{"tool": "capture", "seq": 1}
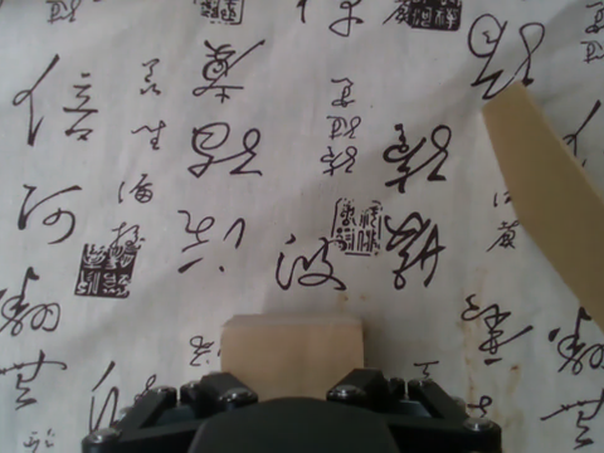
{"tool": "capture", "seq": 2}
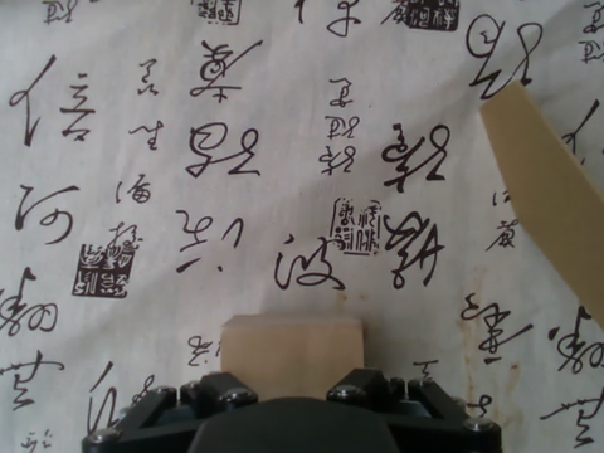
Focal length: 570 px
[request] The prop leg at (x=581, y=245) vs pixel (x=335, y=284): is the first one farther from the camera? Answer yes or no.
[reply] No
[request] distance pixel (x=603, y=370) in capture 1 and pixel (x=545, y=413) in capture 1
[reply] ~4.0cm
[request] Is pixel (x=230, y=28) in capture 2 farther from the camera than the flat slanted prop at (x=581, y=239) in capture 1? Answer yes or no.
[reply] Yes
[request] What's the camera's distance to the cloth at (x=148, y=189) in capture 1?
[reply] ~31.2cm
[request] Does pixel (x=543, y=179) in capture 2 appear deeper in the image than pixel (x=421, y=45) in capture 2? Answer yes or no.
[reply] No
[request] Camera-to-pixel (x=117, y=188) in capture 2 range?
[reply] ~31.1cm
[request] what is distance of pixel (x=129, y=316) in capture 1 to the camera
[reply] ~30.8cm
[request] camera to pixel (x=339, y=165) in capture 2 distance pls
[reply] ~31.2cm
